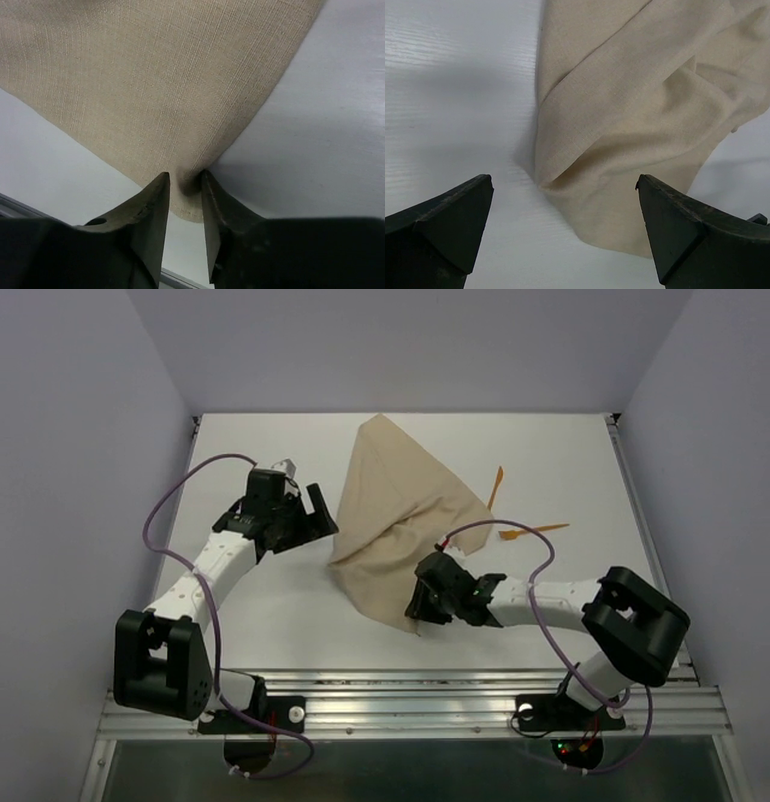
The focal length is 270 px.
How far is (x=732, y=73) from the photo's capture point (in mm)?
345

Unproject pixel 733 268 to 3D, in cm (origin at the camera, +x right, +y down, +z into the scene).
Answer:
(3.7, 2.9, 6.2)

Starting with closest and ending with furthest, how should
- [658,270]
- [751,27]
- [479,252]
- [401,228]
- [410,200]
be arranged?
[401,228]
[658,270]
[410,200]
[479,252]
[751,27]

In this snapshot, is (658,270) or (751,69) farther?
(751,69)

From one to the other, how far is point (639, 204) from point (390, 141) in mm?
261

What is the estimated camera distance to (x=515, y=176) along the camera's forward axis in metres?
0.25

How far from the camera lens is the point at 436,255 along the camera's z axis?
0.295 feet

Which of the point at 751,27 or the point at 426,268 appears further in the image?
the point at 751,27

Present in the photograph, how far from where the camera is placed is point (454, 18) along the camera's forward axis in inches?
7.91

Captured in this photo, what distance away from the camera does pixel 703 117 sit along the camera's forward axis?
308 millimetres

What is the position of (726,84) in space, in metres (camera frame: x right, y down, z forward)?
(0.187, -0.075, 0.337)

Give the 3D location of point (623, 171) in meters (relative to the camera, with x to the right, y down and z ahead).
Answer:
(0.050, 0.030, 0.295)

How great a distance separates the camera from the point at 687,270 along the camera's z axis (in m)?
0.09

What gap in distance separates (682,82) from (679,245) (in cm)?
25.2

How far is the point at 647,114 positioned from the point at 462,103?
7.50 inches

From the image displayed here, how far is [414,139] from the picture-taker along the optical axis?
207mm

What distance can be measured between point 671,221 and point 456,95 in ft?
0.61

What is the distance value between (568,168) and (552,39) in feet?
0.40

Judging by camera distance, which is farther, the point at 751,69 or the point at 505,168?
the point at 751,69

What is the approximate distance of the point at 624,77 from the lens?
0.879 ft

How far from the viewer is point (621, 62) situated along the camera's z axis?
26.8cm

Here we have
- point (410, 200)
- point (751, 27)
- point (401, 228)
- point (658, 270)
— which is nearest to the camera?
point (401, 228)

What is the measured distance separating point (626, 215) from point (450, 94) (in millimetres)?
229
